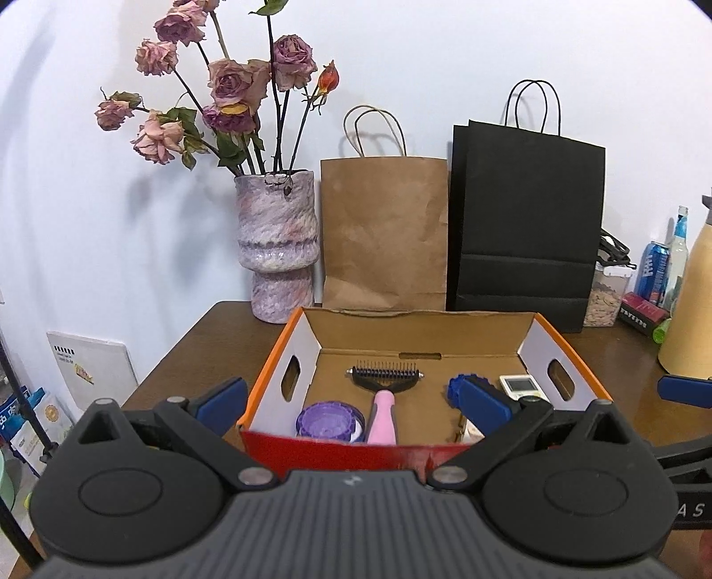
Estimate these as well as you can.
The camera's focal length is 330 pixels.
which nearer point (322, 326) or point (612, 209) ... point (322, 326)
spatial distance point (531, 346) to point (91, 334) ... 41.6 inches
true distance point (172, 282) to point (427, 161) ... 22.3 inches
